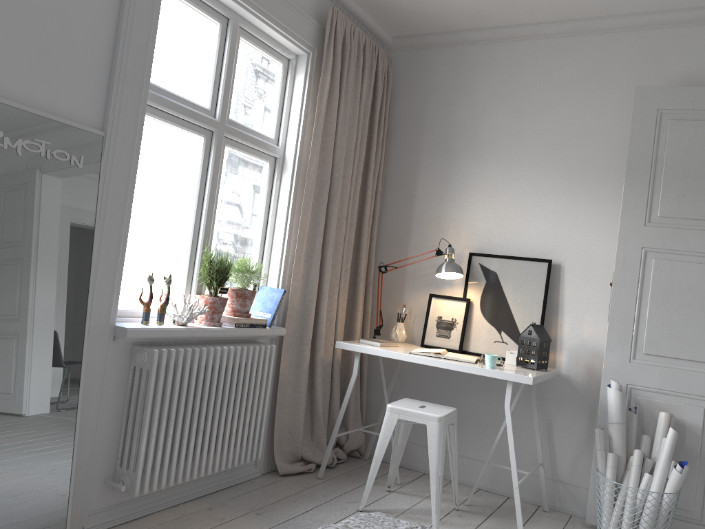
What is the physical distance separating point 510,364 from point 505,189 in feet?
3.52

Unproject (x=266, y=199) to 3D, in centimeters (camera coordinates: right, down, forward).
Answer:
(-48, -35, 337)

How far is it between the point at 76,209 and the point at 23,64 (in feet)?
1.66

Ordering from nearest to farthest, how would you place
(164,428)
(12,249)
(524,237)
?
1. (12,249)
2. (164,428)
3. (524,237)

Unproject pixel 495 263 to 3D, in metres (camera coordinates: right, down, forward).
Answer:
(0.86, 0.01, 3.66)

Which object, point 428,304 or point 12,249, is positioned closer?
point 12,249

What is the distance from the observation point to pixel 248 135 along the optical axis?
10.3ft

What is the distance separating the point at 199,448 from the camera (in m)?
2.75

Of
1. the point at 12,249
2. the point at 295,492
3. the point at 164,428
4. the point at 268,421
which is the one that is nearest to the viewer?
the point at 12,249

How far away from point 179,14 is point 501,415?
2750 millimetres

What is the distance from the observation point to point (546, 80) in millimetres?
3664

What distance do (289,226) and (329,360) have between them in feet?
2.77

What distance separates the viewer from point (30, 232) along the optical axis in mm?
2049

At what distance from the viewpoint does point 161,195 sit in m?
2.75

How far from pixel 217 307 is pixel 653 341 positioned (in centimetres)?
221

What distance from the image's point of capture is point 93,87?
226cm

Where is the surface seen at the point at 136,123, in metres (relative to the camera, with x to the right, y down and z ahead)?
(-0.85, -0.55, 2.41)

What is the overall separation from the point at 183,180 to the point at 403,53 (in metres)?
2.02

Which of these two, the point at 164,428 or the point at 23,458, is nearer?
the point at 23,458

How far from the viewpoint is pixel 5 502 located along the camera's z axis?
1.99 metres

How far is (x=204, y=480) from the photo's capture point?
2993 millimetres

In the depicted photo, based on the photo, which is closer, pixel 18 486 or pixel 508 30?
pixel 18 486

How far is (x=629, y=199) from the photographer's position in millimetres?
3238
